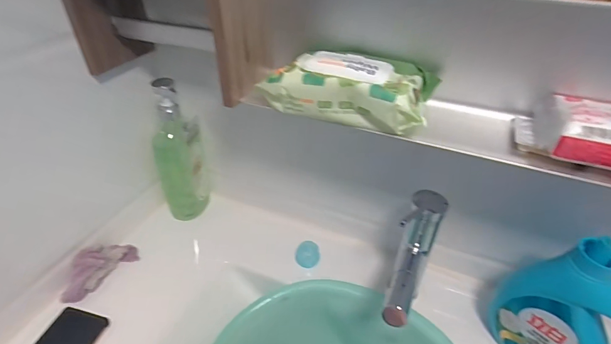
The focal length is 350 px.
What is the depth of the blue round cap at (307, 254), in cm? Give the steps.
Edges: (307, 240), (307, 268)
Real span ~ 5.0 cm
Apparent span = 268 - 240 = 28 px
Distance from the camera = focal length * real span / apparent span = 350 * 5.0 / 28 = 62.5 cm
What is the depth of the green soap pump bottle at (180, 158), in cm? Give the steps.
Edges: (163, 77), (192, 219)
Real span ~ 26.7 cm
Apparent span = sqrt((192 - 163)**2 + (219 - 77)**2) = 145 px
Distance from the camera = focal length * real span / apparent span = 350 * 26.7 / 145 = 64.4 cm
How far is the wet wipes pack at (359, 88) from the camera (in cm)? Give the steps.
Edges: (256, 83), (425, 117)
Real span ~ 20.1 cm
Apparent span = sqrt((425 - 256)**2 + (117 - 83)**2) = 172 px
Distance from the camera = focal length * real span / apparent span = 350 * 20.1 / 172 = 40.9 cm
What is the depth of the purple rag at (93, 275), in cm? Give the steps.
Edges: (60, 300), (136, 247)
Real span ~ 15.4 cm
Apparent span = sqrt((136 - 60)**2 + (300 - 247)**2) = 93 px
Distance from the camera = focal length * real span / apparent span = 350 * 15.4 / 93 = 58.0 cm
